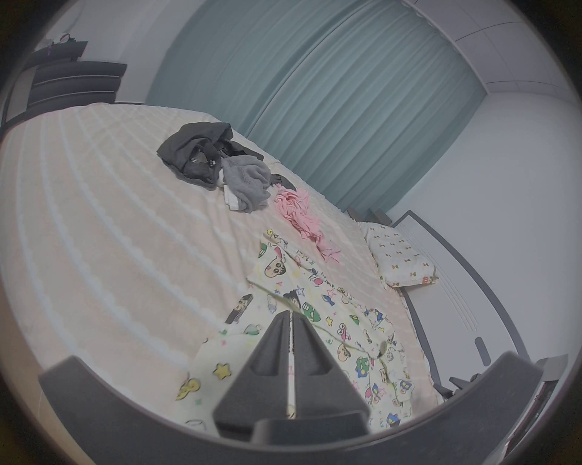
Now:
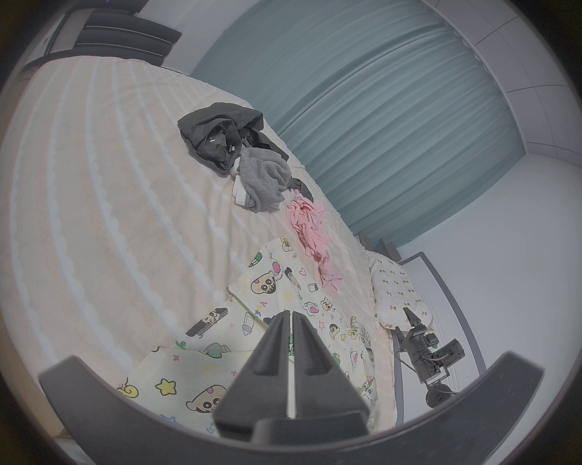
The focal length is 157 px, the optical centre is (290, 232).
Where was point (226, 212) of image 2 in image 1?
[225, 219]
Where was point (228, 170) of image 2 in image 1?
[215, 183]
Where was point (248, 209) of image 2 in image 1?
[242, 212]
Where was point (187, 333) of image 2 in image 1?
[226, 322]
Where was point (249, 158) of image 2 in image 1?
[230, 167]
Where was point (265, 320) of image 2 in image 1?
[285, 295]
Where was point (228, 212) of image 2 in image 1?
[227, 218]
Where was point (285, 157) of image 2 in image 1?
[261, 157]
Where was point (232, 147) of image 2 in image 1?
[212, 161]
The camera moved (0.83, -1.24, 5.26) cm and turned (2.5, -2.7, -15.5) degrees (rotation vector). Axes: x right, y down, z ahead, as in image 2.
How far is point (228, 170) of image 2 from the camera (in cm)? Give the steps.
Match in image 1: (215, 183)
Lens distortion: too large to triangulate
Depth ≈ 37.0 cm
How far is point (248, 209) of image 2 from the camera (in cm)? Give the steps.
Match in image 1: (242, 212)
Lens distortion: small
Corrected for the turn = (242, 212) rotated by (-2.5, 2.7, 15.5) degrees = (256, 208)
Shift in x = 256 − 248 = 8 px, too small to triangulate
Depth ≈ 38.4 cm
